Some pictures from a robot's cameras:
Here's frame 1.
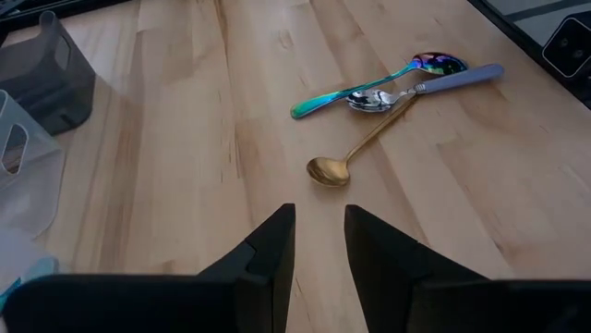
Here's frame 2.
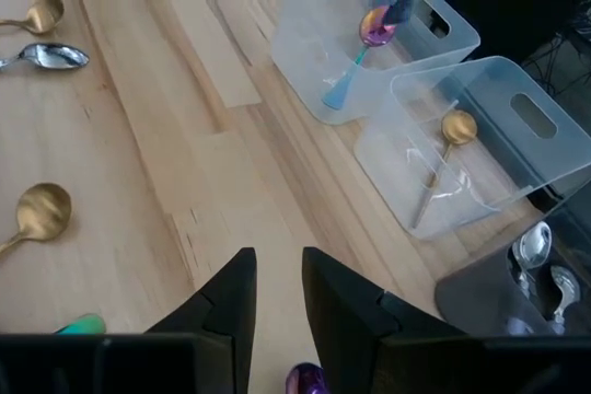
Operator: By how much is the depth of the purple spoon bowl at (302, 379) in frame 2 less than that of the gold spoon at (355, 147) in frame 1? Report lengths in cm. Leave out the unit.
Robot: 7.6
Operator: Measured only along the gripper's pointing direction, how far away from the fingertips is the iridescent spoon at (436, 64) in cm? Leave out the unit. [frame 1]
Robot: 24.5
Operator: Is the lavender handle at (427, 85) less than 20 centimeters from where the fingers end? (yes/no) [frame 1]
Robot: No.
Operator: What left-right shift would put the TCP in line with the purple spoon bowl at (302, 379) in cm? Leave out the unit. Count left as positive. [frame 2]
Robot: -2.1
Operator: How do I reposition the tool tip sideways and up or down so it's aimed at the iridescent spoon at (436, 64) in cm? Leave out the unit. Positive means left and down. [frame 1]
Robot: -13.9, -5.2
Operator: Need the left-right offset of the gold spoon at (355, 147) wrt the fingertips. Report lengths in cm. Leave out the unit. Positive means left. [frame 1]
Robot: -4.6
